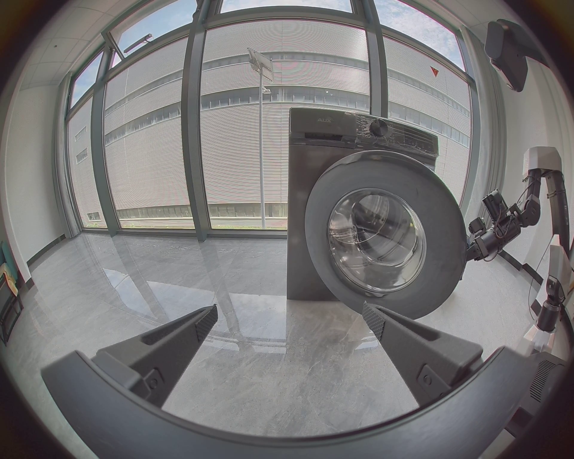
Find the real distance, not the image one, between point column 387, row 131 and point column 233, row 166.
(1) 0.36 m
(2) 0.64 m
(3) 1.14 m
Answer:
3
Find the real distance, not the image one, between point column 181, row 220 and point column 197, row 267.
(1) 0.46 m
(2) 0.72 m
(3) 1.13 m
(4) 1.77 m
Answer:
2
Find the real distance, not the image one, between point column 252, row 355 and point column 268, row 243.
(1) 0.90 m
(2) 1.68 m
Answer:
1
